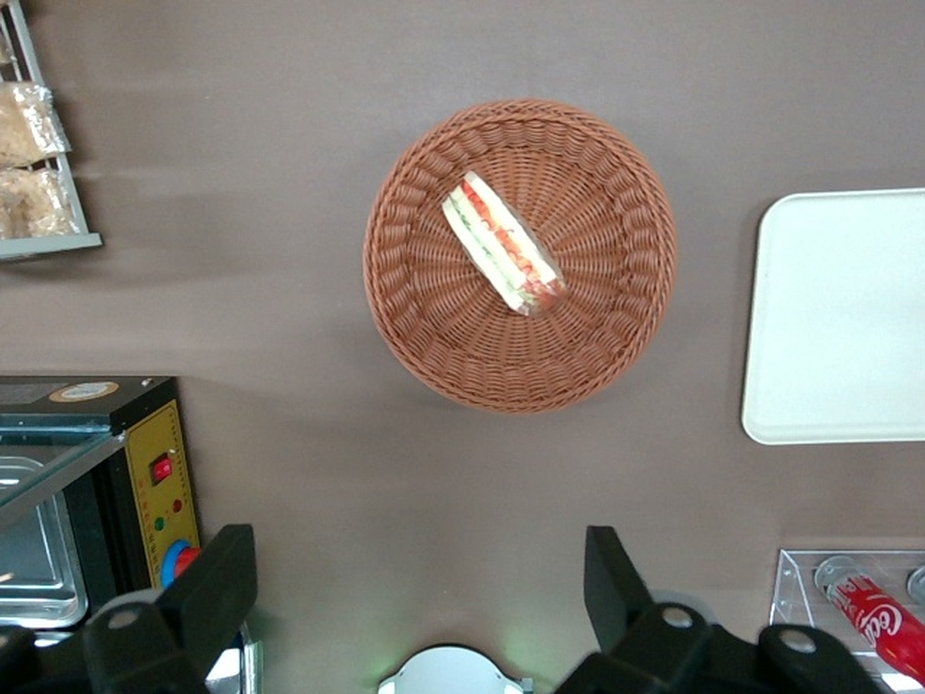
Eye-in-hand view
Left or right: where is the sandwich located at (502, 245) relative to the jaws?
right
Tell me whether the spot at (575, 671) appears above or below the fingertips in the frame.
below
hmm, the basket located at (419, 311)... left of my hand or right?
left
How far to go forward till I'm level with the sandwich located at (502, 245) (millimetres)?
336 mm
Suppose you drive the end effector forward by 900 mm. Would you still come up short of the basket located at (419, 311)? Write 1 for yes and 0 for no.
0
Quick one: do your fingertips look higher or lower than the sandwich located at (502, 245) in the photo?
lower
